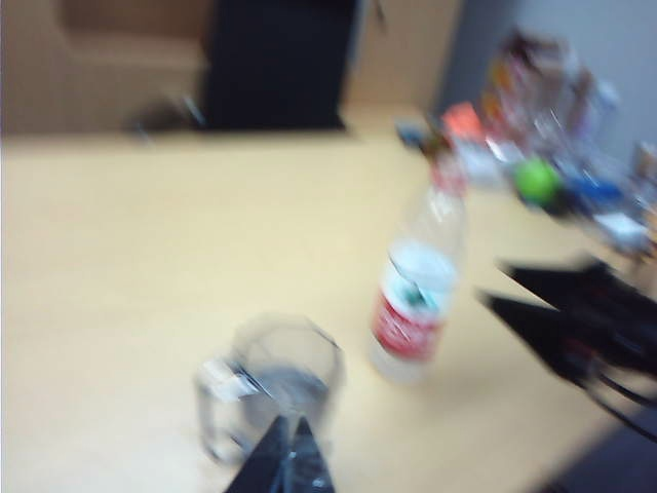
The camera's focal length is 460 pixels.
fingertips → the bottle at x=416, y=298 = 13.9 in
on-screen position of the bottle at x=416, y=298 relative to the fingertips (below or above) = above
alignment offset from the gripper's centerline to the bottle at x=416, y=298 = right: 3.2 in and down: 6.9 in
